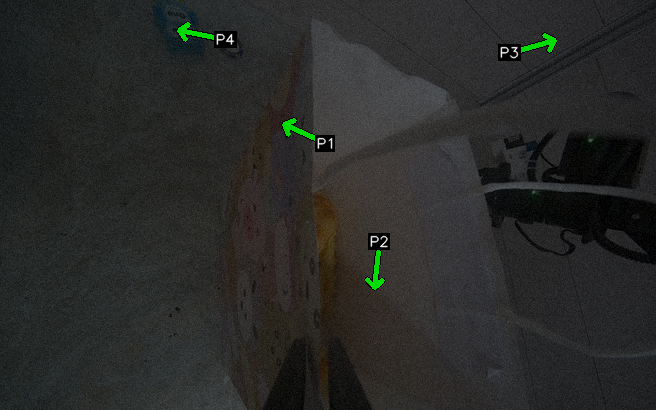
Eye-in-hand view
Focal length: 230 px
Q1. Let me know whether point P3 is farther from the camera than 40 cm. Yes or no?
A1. yes

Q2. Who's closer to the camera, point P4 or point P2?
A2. point P2

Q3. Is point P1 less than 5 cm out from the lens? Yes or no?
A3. no

